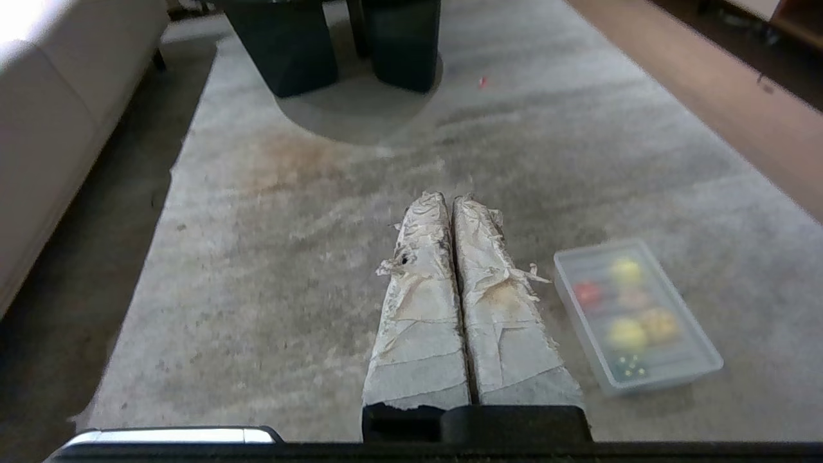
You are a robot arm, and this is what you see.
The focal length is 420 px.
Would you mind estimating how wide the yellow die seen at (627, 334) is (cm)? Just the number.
6.3
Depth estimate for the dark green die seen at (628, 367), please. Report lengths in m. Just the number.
0.679
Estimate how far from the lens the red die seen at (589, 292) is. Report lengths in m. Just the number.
0.770
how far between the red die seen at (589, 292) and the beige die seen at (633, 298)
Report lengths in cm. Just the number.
7.7
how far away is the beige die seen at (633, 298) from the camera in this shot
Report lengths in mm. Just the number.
754
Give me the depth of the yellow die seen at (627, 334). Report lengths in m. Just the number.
0.713
